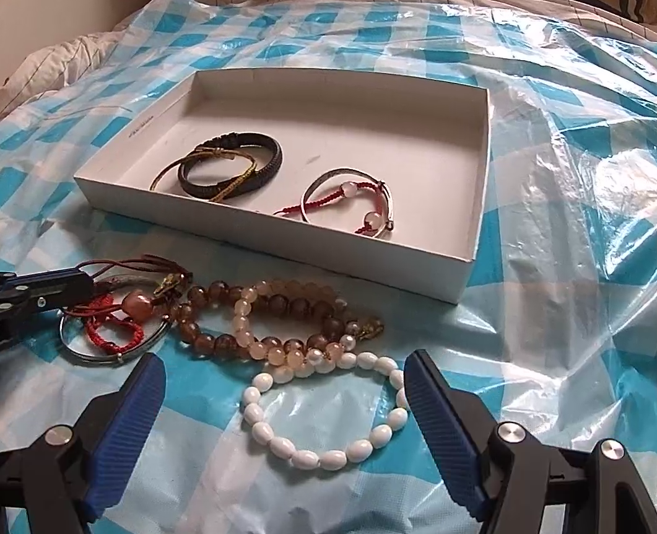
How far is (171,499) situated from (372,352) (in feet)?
0.36

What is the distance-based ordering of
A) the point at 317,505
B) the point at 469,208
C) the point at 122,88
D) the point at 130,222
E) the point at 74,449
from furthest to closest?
the point at 122,88, the point at 130,222, the point at 469,208, the point at 317,505, the point at 74,449

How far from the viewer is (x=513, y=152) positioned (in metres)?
0.24

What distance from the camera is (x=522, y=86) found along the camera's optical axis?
1.015ft

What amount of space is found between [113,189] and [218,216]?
96 mm

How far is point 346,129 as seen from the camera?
0.30m

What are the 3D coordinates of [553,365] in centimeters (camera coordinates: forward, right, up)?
(15.8, 11.0, -4.7)

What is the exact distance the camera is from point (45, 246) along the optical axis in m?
0.23

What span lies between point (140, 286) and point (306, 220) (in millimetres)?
109

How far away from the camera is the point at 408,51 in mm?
431

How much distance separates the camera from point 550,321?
16.9 cm

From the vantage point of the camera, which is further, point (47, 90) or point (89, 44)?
point (89, 44)

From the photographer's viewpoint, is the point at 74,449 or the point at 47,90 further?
the point at 47,90

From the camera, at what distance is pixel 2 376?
0.14m

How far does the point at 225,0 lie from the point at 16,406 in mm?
1046

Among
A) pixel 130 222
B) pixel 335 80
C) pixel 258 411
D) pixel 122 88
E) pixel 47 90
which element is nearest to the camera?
pixel 258 411

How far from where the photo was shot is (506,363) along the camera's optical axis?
164 mm

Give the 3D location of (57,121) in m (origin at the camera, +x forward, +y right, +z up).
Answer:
(0.388, -0.358, 0.197)

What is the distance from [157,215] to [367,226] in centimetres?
13.8

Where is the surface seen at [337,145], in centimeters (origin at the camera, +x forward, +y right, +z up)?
(28.6, 0.8, 9.4)

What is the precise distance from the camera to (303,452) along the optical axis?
0.13m

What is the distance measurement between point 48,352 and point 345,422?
161 mm

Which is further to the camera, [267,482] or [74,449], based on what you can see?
[267,482]
